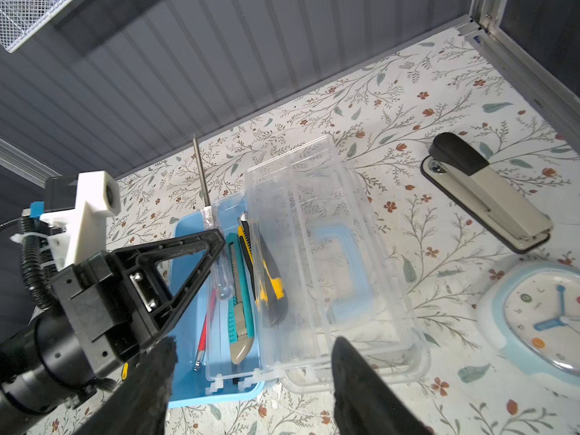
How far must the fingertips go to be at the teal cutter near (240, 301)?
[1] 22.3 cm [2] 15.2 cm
1
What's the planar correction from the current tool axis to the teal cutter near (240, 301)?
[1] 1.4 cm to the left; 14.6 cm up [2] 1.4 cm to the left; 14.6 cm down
2
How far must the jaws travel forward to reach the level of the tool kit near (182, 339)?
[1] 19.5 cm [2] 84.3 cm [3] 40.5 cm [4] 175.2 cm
1
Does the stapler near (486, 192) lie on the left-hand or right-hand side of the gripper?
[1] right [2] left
1
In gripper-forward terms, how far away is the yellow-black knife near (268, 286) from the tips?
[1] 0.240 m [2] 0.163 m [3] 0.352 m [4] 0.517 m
2
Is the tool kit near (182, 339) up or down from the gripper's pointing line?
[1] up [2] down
2
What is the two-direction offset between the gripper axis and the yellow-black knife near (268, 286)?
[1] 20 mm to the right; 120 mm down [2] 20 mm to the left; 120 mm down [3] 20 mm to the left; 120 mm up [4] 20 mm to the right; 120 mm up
1
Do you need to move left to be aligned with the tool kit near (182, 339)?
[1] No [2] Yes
2
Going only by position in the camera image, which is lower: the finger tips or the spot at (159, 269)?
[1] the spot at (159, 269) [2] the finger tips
2
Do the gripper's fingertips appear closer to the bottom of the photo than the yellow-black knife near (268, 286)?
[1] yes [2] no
1
